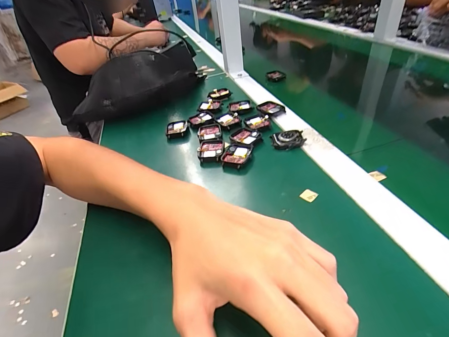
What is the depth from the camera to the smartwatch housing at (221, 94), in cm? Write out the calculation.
Edge pixels: (207, 95), (231, 93)
Real size across the line of sight: about 4.9 cm
Size in pixels = sqrt((231 - 207)^2 + (95 - 93)^2) = 24 px
Focal length: about 260 px
Depth = focal length * real size / size in pixels = 260 * 4.9 / 24 = 53.1 cm
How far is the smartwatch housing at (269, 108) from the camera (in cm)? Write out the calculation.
Edge pixels: (260, 104), (284, 112)
Real size across the line of sight: about 4.5 cm
Size in pixels = sqrt((284 - 260)^2 + (112 - 104)^2) = 25 px
Depth = focal length * real size / size in pixels = 260 * 4.5 / 25 = 46.8 cm
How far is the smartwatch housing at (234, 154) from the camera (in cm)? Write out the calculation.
Edge pixels: (221, 156), (251, 156)
Real size across the line of sight: about 4.1 cm
Size in pixels = 251 - 221 = 30 px
Depth = focal length * real size / size in pixels = 260 * 4.1 / 30 = 35.5 cm
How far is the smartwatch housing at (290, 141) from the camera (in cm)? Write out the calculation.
Edge pixels: (272, 145), (306, 138)
Real size across the line of sight: about 5.1 cm
Size in pixels = sqrt((306 - 272)^2 + (145 - 138)^2) = 35 px
Depth = focal length * real size / size in pixels = 260 * 5.1 / 35 = 37.9 cm
